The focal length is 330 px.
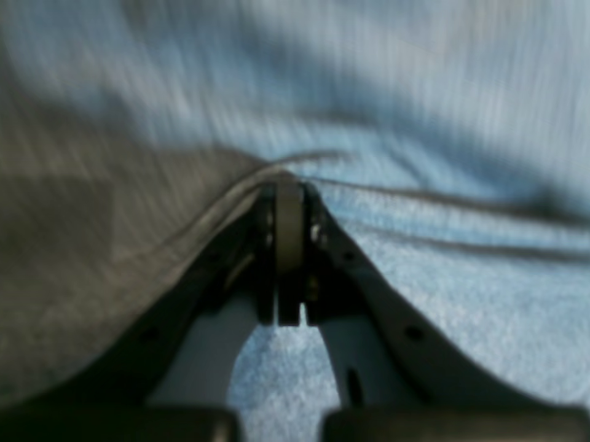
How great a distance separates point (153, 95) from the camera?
9.1 cm

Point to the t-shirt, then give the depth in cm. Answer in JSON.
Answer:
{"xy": [438, 93], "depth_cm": 11.3}

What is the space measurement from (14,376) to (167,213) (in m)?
0.074

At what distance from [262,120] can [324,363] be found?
9.5 centimetres

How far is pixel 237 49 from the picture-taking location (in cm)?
9.2

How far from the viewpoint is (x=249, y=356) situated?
122 millimetres

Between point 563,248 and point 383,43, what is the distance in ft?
0.394

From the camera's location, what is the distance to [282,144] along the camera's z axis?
0.339 ft

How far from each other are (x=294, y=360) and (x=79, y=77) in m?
0.115

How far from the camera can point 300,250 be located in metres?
0.097

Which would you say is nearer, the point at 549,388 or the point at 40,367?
the point at 40,367

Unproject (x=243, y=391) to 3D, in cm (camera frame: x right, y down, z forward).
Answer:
(-2.0, 6.5, 12.5)

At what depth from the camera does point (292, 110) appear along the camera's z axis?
101 mm

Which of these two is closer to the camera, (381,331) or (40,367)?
(381,331)

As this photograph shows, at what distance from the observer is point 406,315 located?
6.8 centimetres

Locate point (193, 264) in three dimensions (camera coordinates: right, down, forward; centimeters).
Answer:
(-2.5, 1.1, 8.2)

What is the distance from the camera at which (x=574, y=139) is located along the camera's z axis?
0.443 ft

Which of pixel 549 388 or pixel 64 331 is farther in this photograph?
pixel 549 388
